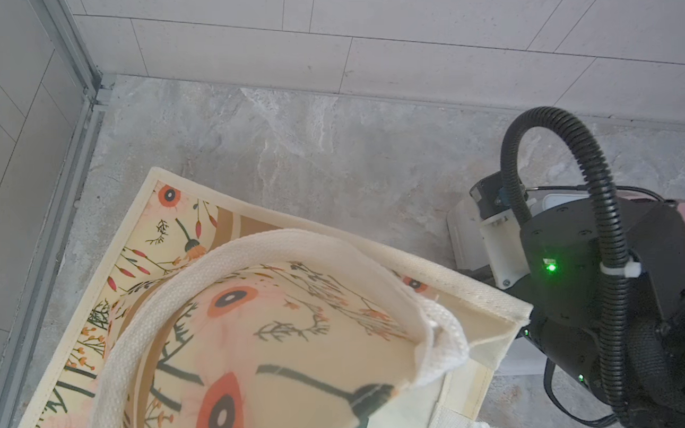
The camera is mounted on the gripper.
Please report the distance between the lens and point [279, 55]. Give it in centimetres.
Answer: 53.3 centimetres
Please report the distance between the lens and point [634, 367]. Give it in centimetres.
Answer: 24.9 centimetres
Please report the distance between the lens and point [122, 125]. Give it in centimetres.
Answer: 47.7 centimetres
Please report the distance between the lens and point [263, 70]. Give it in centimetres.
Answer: 55.0 centimetres
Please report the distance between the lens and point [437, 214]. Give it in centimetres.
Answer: 51.6 centimetres
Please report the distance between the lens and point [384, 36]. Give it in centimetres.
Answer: 53.0 centimetres
